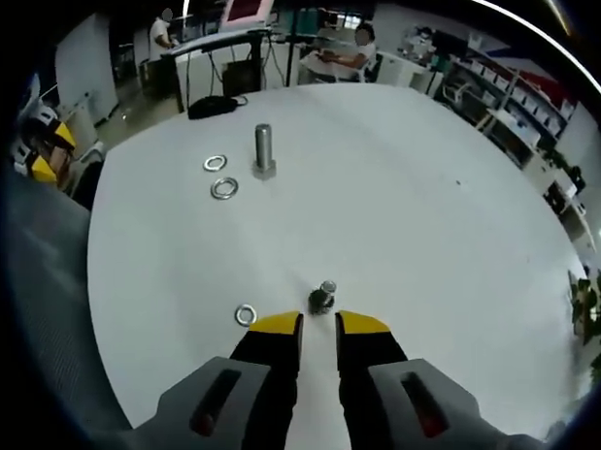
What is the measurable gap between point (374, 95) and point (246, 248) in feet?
1.999

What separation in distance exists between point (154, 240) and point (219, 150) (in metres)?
0.169

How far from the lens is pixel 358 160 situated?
11.56 inches

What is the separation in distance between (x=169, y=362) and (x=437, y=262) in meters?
0.297

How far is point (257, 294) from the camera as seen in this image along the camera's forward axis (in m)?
0.171

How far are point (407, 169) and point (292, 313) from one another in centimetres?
29.7

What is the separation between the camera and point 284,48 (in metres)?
1.409

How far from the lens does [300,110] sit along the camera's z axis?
38.9 cm

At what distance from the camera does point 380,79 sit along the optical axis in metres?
2.733

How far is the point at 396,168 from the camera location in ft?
0.961

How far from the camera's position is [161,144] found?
0.300 meters

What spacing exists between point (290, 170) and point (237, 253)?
13.5 centimetres

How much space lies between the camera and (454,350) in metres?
0.136

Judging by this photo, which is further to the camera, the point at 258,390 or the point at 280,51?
the point at 280,51

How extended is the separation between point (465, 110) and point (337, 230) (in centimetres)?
550.0

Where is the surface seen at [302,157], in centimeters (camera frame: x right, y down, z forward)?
(0.2, -9.7, 28.6)

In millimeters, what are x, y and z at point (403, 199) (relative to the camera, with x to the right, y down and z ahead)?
(139, -35, 253)

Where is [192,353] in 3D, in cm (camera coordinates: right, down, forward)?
(-9.4, 11.0, 13.3)

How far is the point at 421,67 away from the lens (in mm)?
2435

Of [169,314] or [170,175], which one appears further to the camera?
[170,175]

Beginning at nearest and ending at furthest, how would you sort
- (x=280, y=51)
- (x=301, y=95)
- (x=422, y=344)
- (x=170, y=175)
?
1. (x=422, y=344)
2. (x=170, y=175)
3. (x=301, y=95)
4. (x=280, y=51)

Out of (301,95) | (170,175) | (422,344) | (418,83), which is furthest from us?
(418,83)

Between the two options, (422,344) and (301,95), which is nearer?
(422,344)
